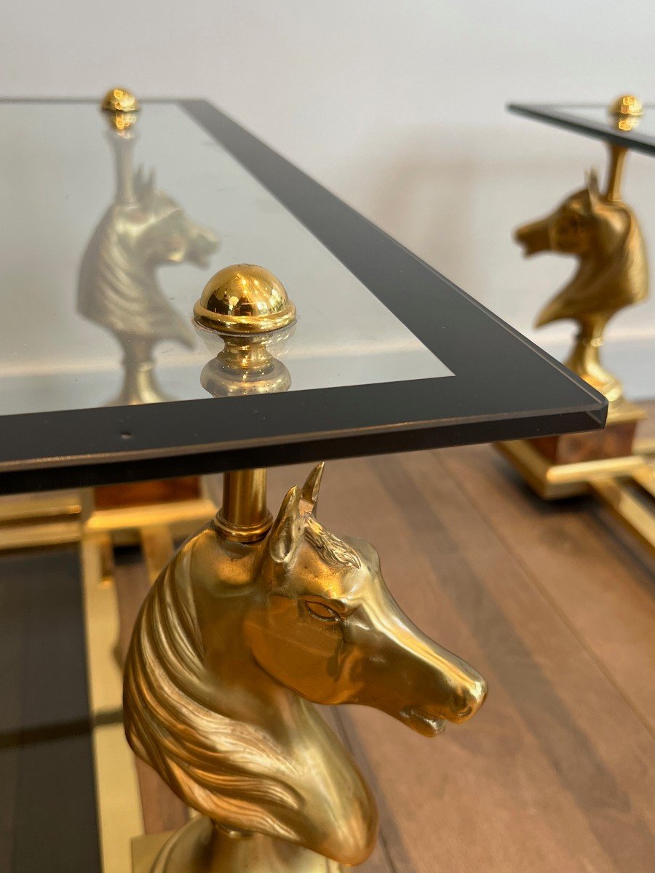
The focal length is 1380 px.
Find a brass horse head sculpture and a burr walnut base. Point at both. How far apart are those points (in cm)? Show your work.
Brass horse head sculpture: pixel (265, 684), depth ~ 63.9 cm
Burr walnut base: pixel (594, 440), depth ~ 123.4 cm
Difference across the image ~ 28.9 cm
Depth difference = 123.4 - 63.9 = 59.5 cm
Straight-line distance = sqrt(difference across the image**2 + depth difference**2) = sqrt(28.9**2 + 59.5**2) = 66.1 cm
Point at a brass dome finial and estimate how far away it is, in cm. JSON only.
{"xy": [244, 301], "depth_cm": 56.7}
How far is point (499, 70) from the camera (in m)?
1.367
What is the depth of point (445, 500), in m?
1.245
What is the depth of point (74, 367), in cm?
54.4
